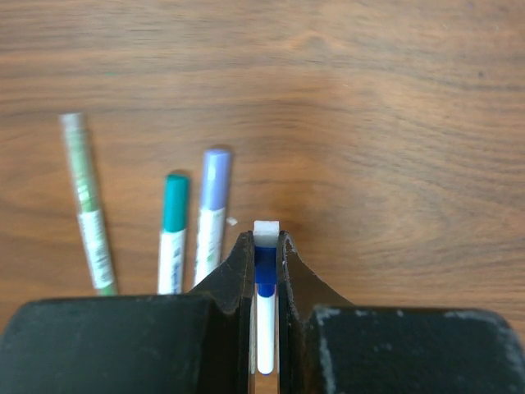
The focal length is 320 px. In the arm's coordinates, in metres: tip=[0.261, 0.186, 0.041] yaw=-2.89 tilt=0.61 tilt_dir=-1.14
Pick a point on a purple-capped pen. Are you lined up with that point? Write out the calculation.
Purple-capped pen: pixel (217, 159)
Spot straight below the gripper: (266, 240)
Gap right in the image ≈ -0.026 m
Gap up in the image ≈ 0.035 m
Image right, in the arm's axes = (cos(yaw), sin(yaw)) = (cos(-2.89), sin(-2.89)) = (-0.969, -0.249)
Image up, in the arm's axes = (-sin(yaw), cos(yaw)) = (0.249, -0.969)
Move = gap right * image right + gap up * image up = -0.026 * (-0.969, -0.249) + 0.035 * (0.249, -0.969) = (0.034, -0.027) m
Goal = tip + move = (0.261, 0.186) + (0.034, -0.027) = (0.295, 0.159) m
Distance to move = sqrt(0.034^2 + (-0.027)^2) = 0.043 m
Lined up (within 0.02 m)? 0.043 >= 0.02, so no
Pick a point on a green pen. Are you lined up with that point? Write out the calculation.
Green pen: pixel (90, 217)
Spot straight below the gripper: (266, 240)
Gap right in the image ≈ -0.103 m
Gap up in the image ≈ 0.001 m
Image right, in the arm's axes = (cos(yaw), sin(yaw)) = (cos(-2.89), sin(-2.89)) = (-0.969, -0.249)
Image up, in the arm's axes = (-sin(yaw), cos(yaw)) = (0.249, -0.969)
Move = gap right * image right + gap up * image up = -0.103 * (-0.969, -0.249) + 0.001 * (0.249, -0.969) = (0.100, 0.025) m
Goal = tip + move = (0.261, 0.186) + (0.100, 0.025) = (0.361, 0.211) m
Distance to move = sqrt(0.100^2 + 0.025^2) = 0.103 m
Lined up (within 0.02 m)? 0.103 >= 0.02, so no
